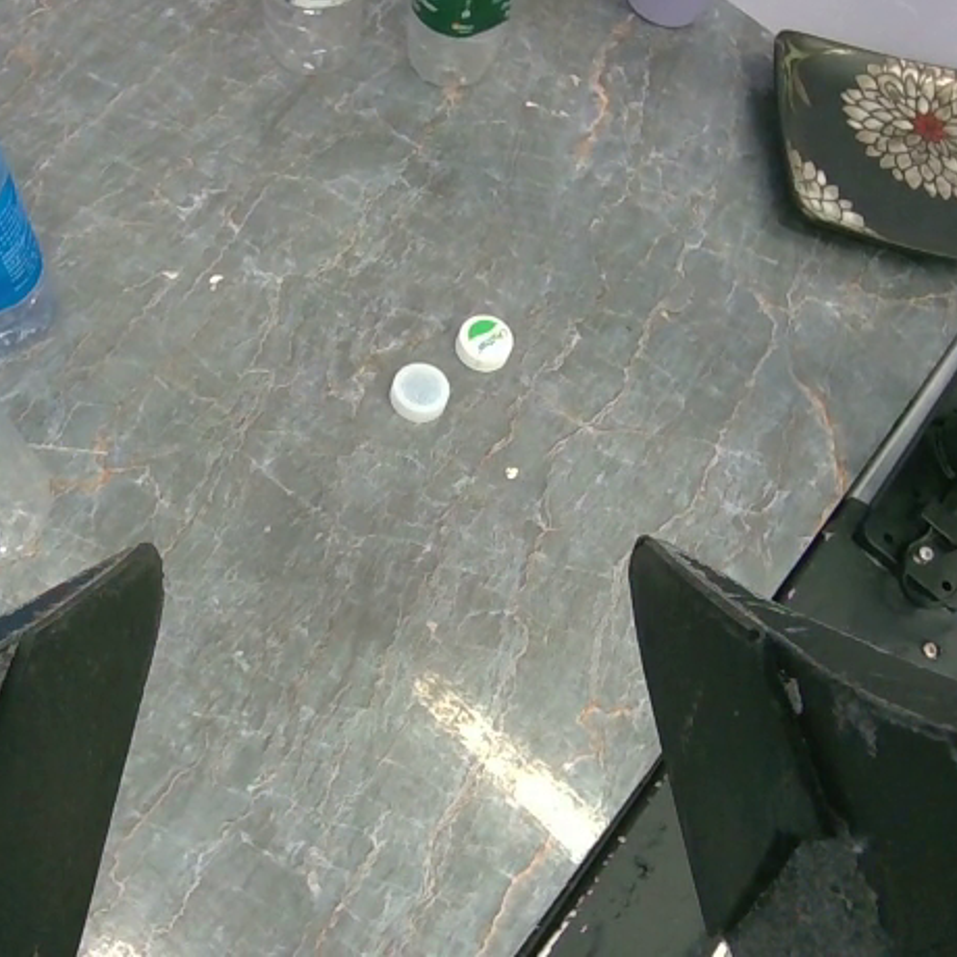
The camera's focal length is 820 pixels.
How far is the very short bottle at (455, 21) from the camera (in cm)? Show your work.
True size ≈ 6.4 cm
Endpoints: (408, 21), (506, 21)
Apparent size = 506 - 408 = 98 px
Depth = focal length × true size / apparent size = 820 × 6.4 / 98 = 53.6 cm
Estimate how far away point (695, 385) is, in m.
0.496
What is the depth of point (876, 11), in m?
0.642
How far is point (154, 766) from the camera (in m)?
0.362
